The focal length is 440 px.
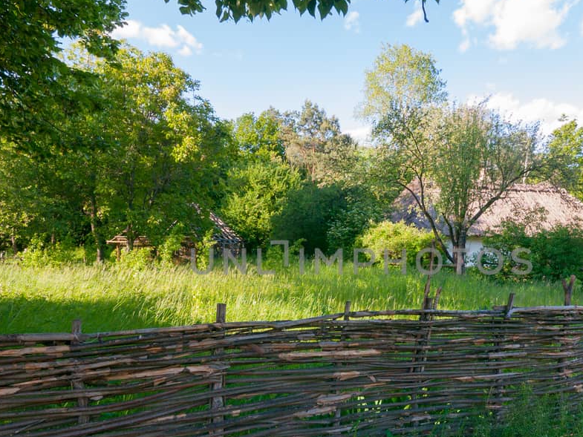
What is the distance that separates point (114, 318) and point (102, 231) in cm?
1535

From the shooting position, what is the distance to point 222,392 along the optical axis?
8.53 ft

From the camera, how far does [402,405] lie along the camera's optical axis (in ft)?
9.97

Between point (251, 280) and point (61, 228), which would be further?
point (61, 228)

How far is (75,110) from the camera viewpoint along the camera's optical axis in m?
5.60

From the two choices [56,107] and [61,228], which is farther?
[61,228]

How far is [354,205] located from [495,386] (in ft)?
47.0

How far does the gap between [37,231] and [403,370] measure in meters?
19.1

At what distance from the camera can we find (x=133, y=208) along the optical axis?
1657cm

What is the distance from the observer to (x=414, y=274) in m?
10.7

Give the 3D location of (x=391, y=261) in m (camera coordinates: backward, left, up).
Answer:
(-15.83, -3.78, -1.63)

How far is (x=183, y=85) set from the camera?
1687 centimetres

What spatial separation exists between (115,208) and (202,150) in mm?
3718

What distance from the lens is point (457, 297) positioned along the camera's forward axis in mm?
7781

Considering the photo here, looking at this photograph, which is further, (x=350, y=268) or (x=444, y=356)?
(x=350, y=268)

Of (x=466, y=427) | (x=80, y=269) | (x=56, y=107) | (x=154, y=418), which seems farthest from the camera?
(x=80, y=269)

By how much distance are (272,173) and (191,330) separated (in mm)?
21558

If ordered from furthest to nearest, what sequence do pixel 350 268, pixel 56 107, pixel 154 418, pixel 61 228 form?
1. pixel 61 228
2. pixel 350 268
3. pixel 56 107
4. pixel 154 418

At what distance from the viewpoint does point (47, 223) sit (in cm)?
1833

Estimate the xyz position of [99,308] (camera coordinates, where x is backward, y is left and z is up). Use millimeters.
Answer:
(-5192, 2037, -1024)

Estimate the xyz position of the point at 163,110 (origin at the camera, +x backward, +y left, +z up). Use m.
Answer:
(-16.68, 4.22, 3.60)

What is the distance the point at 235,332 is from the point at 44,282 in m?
4.63

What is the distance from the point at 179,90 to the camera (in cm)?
1678
